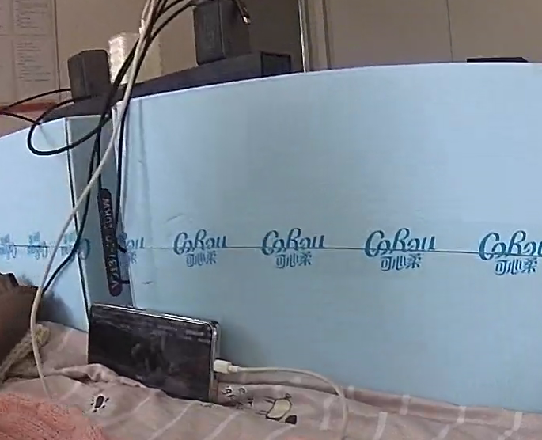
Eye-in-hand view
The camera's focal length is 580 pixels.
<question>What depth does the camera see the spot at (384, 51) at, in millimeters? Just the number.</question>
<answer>4215</answer>
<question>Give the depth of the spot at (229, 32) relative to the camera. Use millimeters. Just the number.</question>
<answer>559</answer>
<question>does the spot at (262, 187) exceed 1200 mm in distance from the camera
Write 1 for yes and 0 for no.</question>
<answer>0</answer>
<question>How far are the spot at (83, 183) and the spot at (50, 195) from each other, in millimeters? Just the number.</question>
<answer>56</answer>
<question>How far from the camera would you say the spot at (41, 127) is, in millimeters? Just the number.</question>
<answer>606</answer>
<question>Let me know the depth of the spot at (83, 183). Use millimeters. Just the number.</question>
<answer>597</answer>
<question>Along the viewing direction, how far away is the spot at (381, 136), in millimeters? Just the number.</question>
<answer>435</answer>
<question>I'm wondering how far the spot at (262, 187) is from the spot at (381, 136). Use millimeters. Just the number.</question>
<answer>105</answer>
